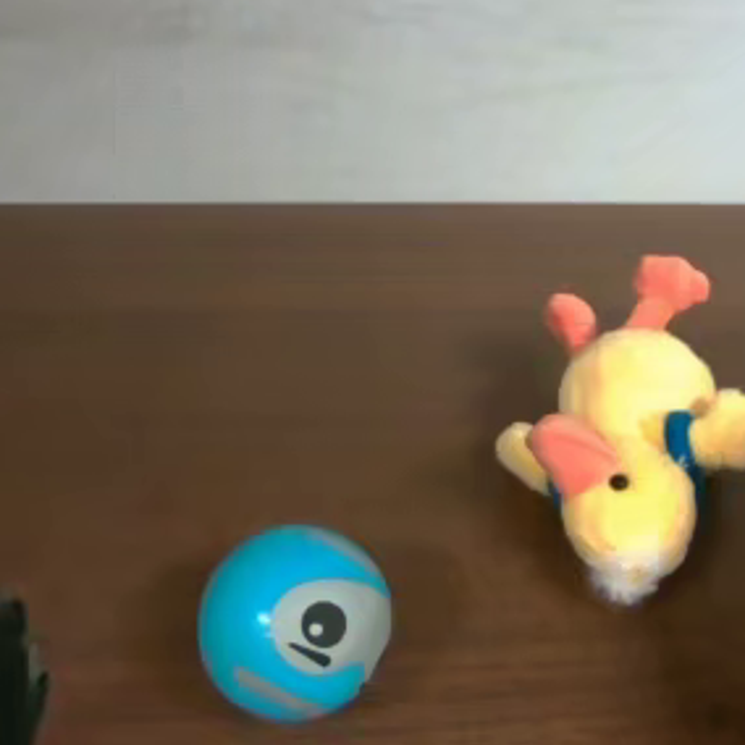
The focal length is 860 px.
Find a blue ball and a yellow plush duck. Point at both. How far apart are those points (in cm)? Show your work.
Blue ball: at (295, 612), depth ≈ 24.0 cm
Yellow plush duck: at (649, 428), depth ≈ 32.7 cm
Gap across the image ≈ 12.7 cm
Depth gap = 32.7 - 24.0 = 8.7 cm
Distance = sqrt(gap across the image^2 + depth gap^2) = sqrt(12.7^2 + 8.7^2) = 15.4 cm
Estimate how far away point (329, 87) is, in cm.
57.5
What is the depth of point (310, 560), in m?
0.25
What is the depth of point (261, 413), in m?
0.41
